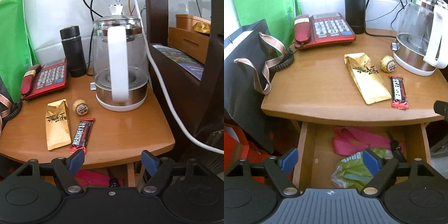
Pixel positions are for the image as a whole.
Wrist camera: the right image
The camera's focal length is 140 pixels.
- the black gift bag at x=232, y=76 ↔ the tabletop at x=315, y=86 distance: 187 millimetres.
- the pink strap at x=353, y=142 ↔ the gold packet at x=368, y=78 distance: 207 millimetres.
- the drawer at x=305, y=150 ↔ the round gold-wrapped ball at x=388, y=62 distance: 287 millimetres.
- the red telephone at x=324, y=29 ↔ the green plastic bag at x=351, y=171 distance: 441 millimetres.
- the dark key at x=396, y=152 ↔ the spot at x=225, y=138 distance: 460 millimetres.
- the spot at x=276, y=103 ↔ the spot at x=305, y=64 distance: 143 millimetres.
